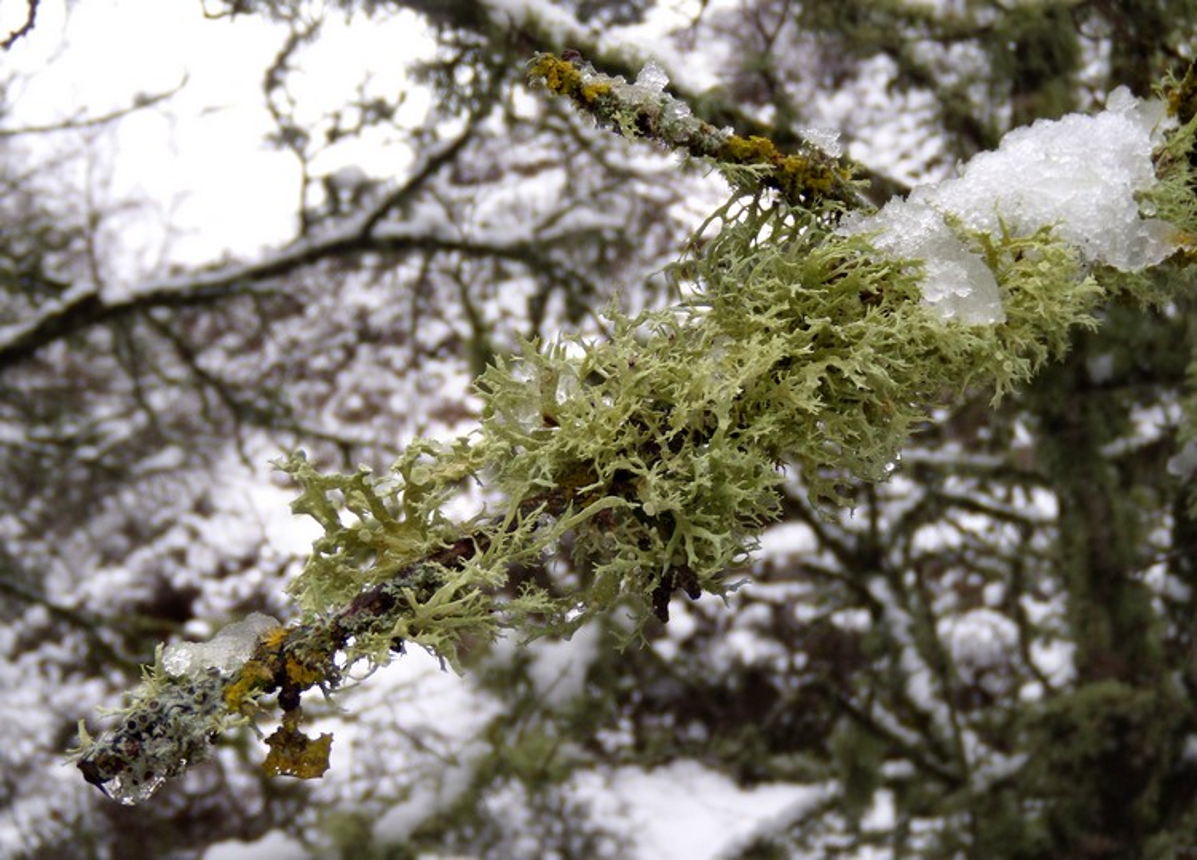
what length is the frost on lichen at (217,648)
My estimate is 20 mm.
please estimate depth for the snow clump at (1033,200)
It's roughly 268 mm from the lens.
What gripper opening do I need for the snow clump at (1033,200)?
It's about 30 mm across.
Please tell me the depth of the frost on lichen at (217,648) as seen from the camera.
216 mm or so.
